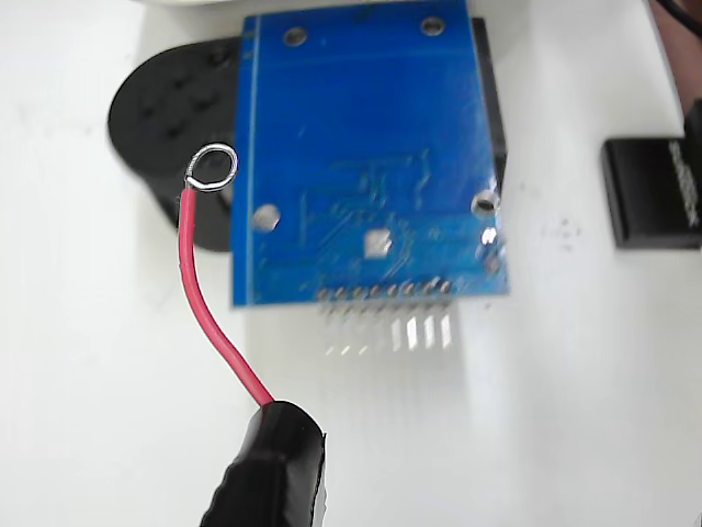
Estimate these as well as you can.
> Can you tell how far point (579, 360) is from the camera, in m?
Roughly 0.294 metres
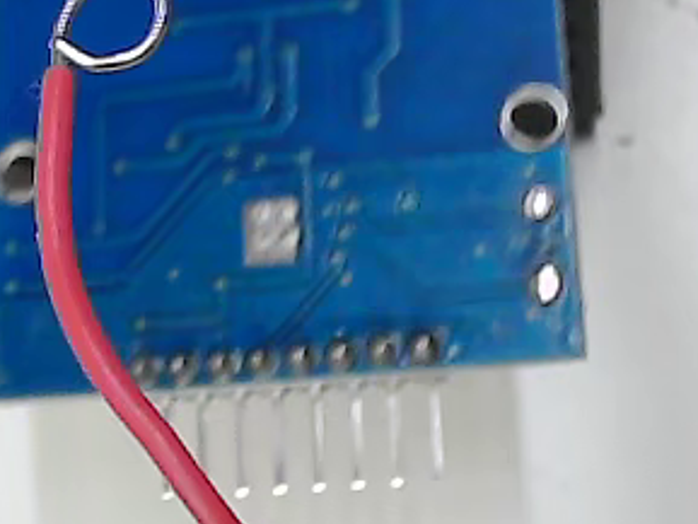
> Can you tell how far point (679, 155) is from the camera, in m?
Roughly 0.297 metres
